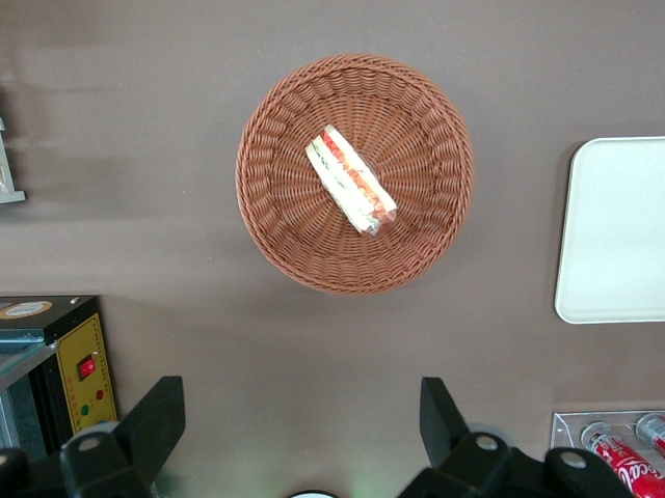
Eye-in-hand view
**Question:** Would the basket @ x=282, y=218 need to be moved right to sit directly in line with the unmoving gripper?
**Answer:** Yes

**Question:** how far and which way, in camera directions (left/right, up/down, forward/back), is the basket @ x=282, y=218 from the sandwich @ x=350, y=180? Roughly is fine.
**Answer:** Left: 9 cm, down: 4 cm, forward: 9 cm

